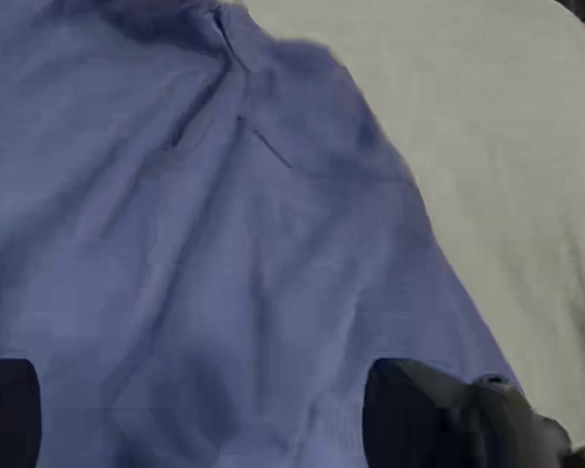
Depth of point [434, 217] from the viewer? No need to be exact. 10 inches
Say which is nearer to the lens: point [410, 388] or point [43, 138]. point [410, 388]
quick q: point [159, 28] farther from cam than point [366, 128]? no
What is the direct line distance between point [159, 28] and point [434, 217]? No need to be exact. 8 inches
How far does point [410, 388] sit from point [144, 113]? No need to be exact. 7 inches
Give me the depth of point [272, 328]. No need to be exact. 7 inches
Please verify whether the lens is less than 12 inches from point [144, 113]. yes
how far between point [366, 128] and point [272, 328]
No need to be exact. 5 inches
